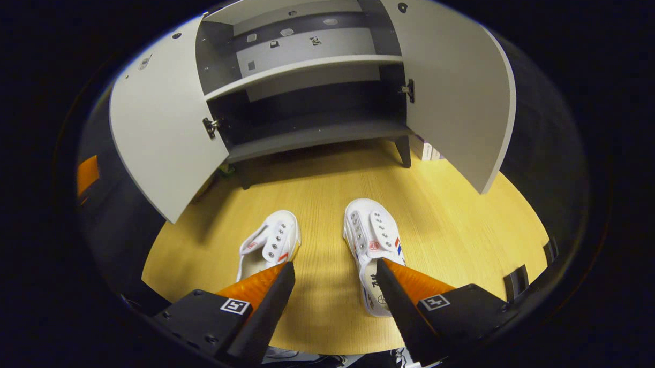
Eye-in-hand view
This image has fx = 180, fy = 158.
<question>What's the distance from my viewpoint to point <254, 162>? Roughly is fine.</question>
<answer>That's 63 cm.</answer>
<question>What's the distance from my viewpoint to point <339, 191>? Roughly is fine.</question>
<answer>That's 41 cm.</answer>
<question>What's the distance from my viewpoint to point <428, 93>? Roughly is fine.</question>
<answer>That's 21 cm.</answer>
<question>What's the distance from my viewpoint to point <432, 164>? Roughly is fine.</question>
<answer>That's 43 cm.</answer>
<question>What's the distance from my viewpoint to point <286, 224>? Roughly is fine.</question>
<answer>That's 29 cm.</answer>
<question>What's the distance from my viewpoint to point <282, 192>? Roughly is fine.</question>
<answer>That's 45 cm.</answer>
